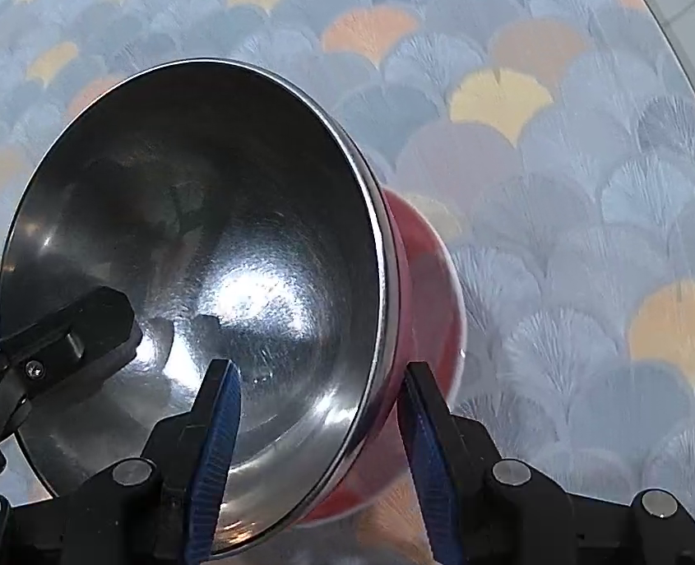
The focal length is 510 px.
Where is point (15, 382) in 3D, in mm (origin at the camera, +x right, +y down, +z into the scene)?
(-82, 27, 106)

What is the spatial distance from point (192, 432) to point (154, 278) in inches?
3.20

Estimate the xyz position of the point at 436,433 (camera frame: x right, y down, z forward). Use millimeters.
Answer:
(17, 28, 91)

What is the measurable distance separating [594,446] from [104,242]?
0.684 ft

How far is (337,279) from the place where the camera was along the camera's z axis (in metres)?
0.14

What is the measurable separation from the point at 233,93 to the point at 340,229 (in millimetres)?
47

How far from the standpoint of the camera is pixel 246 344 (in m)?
0.15

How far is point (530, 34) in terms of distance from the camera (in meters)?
0.25

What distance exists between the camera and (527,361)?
0.690 ft

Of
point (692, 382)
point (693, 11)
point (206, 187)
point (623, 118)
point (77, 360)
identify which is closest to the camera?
point (77, 360)

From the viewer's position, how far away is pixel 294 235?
0.15 metres

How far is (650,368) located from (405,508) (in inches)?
4.91

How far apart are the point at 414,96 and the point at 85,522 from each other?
249mm

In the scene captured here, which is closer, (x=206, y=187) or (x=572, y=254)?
(x=206, y=187)

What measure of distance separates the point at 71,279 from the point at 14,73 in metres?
0.34

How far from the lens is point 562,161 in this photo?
0.23m

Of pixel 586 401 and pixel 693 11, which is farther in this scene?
pixel 693 11

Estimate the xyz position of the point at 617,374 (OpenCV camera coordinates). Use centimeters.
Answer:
(12.0, 4.2, 19.9)

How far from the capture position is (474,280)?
22.5 cm

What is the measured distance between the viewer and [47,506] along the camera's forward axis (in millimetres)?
69

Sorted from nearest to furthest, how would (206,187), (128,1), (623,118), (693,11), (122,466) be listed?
(122,466) < (206,187) < (623,118) < (693,11) < (128,1)

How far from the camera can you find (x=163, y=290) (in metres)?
0.16
